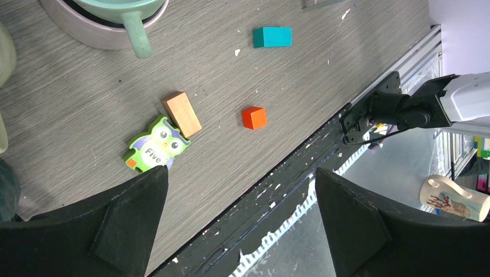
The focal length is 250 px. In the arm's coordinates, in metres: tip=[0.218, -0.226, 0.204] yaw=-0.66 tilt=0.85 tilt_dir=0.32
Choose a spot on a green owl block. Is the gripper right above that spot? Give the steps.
Green owl block: pixel (155, 146)
Where the gripper would land: (163, 131)
Gap right in the image ≈ -0.011 m
Gap up in the image ≈ -0.017 m
Image right, in the arm's axes = (cos(yaw), sin(yaw)) = (cos(-0.66), sin(-0.66)) = (0.790, -0.613)
Image up, in the arm's axes = (-sin(yaw), cos(yaw)) = (0.613, 0.790)
Move = gap right × image right + gap up × image up = -0.011 × (0.790, -0.613) + (-0.017) × (0.613, 0.790) = (-0.019, -0.007) m
Goal = tip + move = (0.218, -0.226) + (-0.019, -0.007) = (0.199, -0.233) m
Distance to move = √((-0.019)² + (-0.007)²) = 0.02025 m
Lined up (within 0.02 m)? 0.02025 ≥ 0.02, so no
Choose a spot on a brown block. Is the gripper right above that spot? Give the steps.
Brown block: pixel (175, 103)
Where the gripper would land: (163, 131)
Gap right in the image ≈ 0.013 m
Gap up in the image ≈ 0.032 m
Image right, in the arm's axes = (cos(yaw), sin(yaw)) = (cos(-0.66), sin(-0.66)) = (0.790, -0.613)
Image up, in the arm's axes = (-sin(yaw), cos(yaw)) = (0.613, 0.790)
Move = gap right × image right + gap up × image up = 0.013 × (0.790, -0.613) + 0.032 × (0.613, 0.790) = (0.030, 0.017) m
Goal = tip + move = (0.218, -0.226) + (0.030, 0.017) = (0.248, -0.209) m
Distance to move = √(0.030² + 0.017²) = 0.034 m
Lined up (within 0.02 m)? 0.034 ≥ 0.02, so no
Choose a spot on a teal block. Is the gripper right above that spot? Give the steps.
Teal block: pixel (271, 37)
Where the gripper would land: (163, 131)
Gap right in the image ≈ 0.145 m
Gap up in the image ≈ 0.118 m
Image right, in the arm's axes = (cos(yaw), sin(yaw)) = (cos(-0.66), sin(-0.66)) = (0.790, -0.613)
Image up, in the arm's axes = (-sin(yaw), cos(yaw)) = (0.613, 0.790)
Move = gap right × image right + gap up × image up = 0.145 × (0.790, -0.613) + 0.118 × (0.613, 0.790) = (0.187, 0.004) m
Goal = tip + move = (0.218, -0.226) + (0.187, 0.004) = (0.405, -0.222) m
Distance to move = √(0.187² + 0.004²) = 0.187 m
Lined up (within 0.02 m)? 0.187 ≥ 0.02, so no
